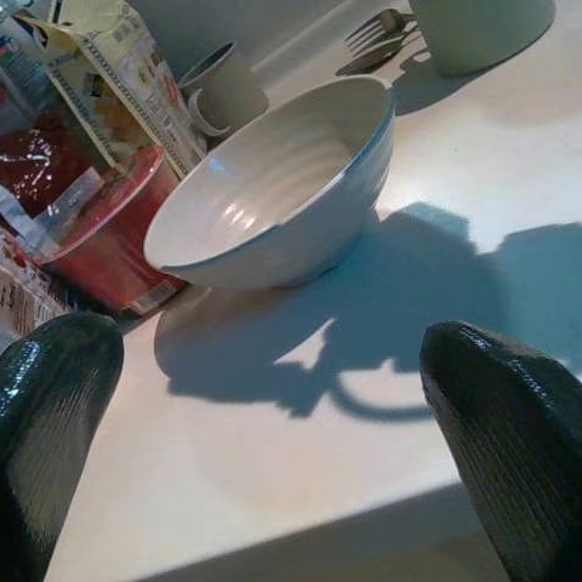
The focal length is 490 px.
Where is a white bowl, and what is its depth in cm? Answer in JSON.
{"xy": [272, 209], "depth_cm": 34.4}
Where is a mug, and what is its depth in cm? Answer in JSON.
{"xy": [214, 84], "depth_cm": 55.4}
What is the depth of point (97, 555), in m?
0.240
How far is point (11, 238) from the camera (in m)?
0.366
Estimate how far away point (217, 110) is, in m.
0.576
